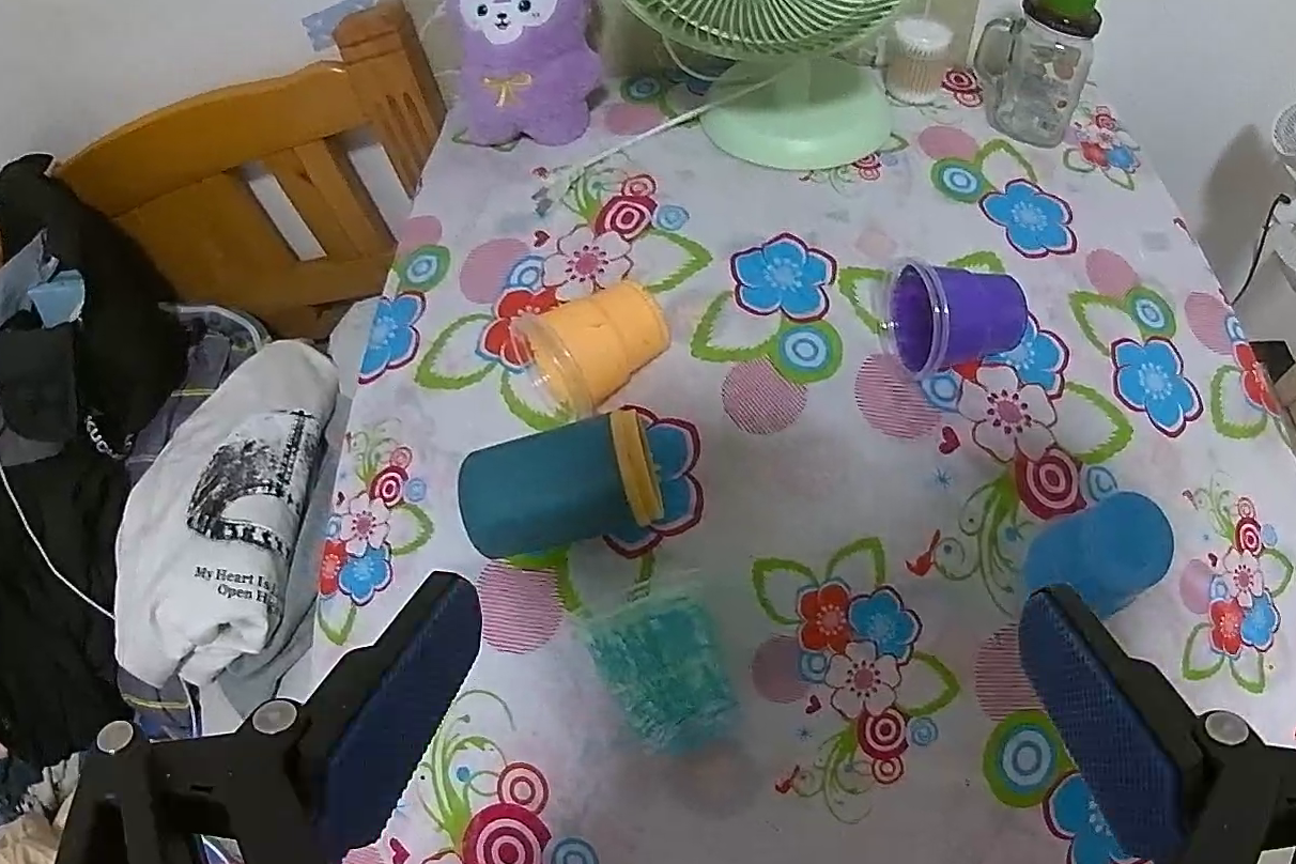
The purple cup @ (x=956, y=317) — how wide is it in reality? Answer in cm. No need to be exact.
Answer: 6 centimetres
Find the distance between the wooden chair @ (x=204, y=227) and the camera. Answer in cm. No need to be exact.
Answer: 63 centimetres
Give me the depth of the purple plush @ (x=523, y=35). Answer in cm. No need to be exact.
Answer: 47 centimetres
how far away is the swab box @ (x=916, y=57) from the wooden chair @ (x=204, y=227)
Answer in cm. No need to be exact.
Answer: 88 centimetres
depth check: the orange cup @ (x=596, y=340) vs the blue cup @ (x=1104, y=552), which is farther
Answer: the orange cup
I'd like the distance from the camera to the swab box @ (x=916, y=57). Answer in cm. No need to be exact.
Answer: 54 centimetres
